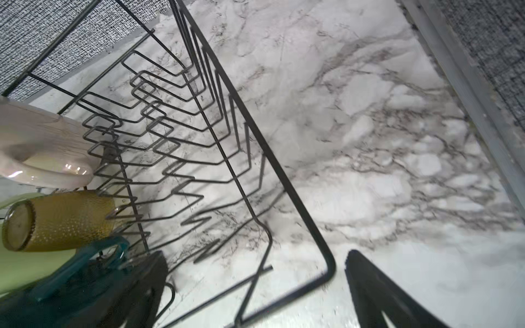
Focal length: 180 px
Question: Horizontally speaking, is the amber tumbler right of the tool tip?
Answer: no

Question: How far past the fingertips, in the pointing direction, is the amber tumbler? Measure in inches. Roughly is fine. Digits only.
Answer: 4

